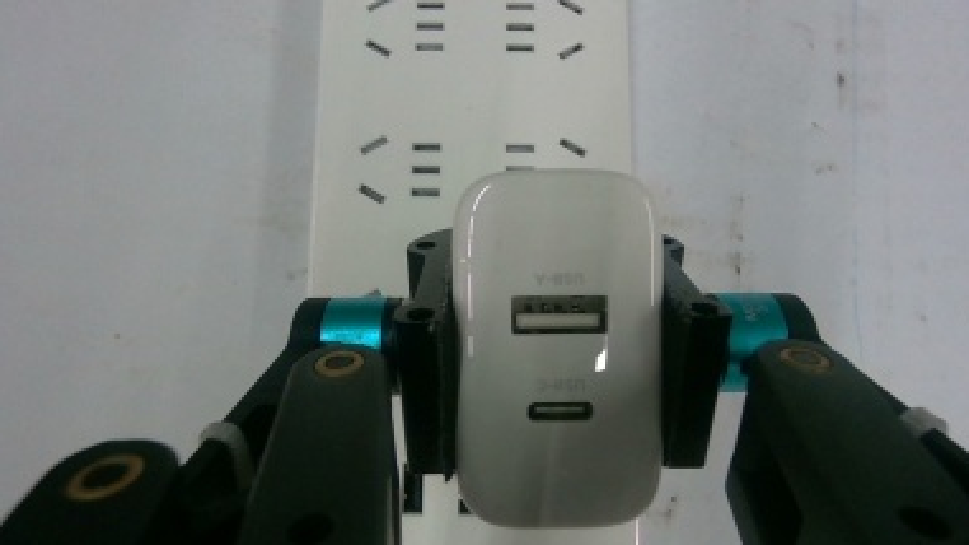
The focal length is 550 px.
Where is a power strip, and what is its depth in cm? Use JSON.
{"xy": [474, 87], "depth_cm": 15.2}
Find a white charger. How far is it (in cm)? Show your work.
Location: (558, 238)
Opposite edges: (556, 171), (556, 525)
Size in the image = 525 − 171 = 354 px
Real size ≈ 6.0 cm
Distance = focal length × real size / size in the image = 550 × 6.0 / 354 = 9.3 cm
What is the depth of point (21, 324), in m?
0.17
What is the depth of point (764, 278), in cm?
17.7
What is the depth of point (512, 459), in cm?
9.4
